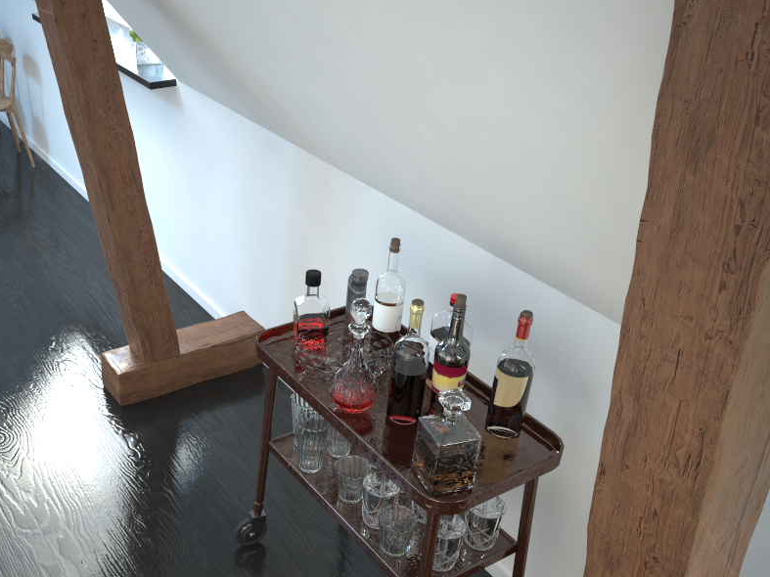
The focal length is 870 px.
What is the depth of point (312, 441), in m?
2.25
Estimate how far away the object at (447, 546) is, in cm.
202.0
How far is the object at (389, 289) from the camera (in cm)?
216.8
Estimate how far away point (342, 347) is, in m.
2.10
